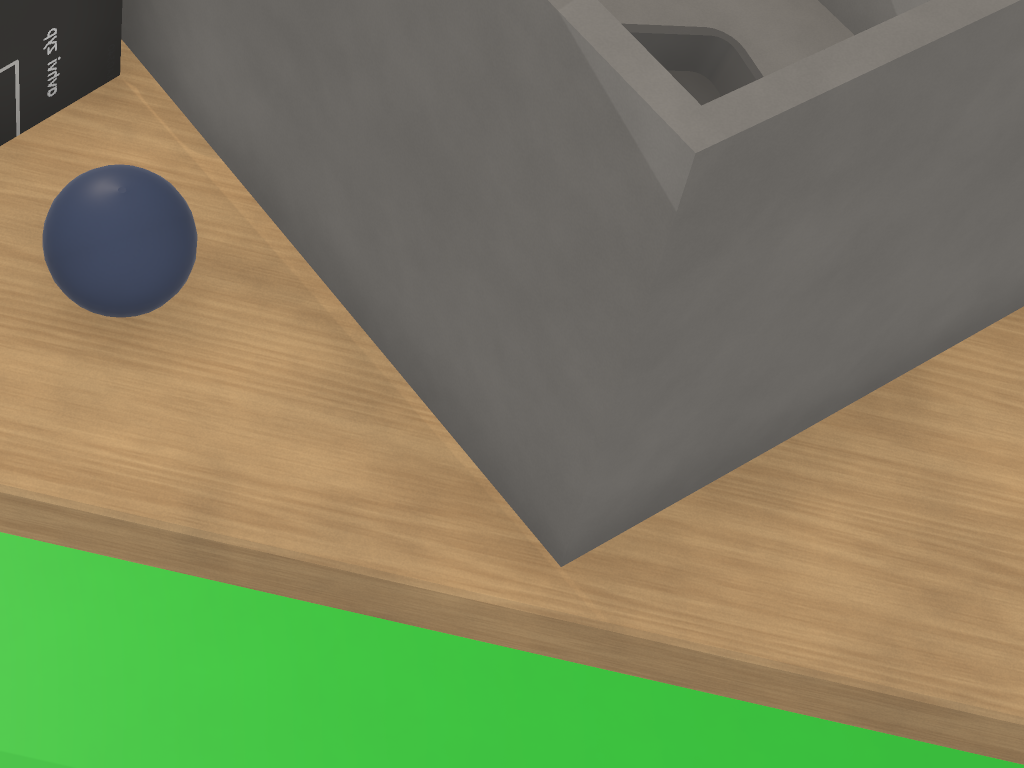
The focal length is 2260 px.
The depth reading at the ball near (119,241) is eighty-one centimetres.
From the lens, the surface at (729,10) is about one hundred one centimetres away.
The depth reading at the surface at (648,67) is sixty-six centimetres.
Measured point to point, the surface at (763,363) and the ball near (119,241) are twenty-three centimetres apart.
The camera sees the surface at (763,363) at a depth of eighty centimetres.
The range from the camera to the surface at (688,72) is ninety-seven centimetres.
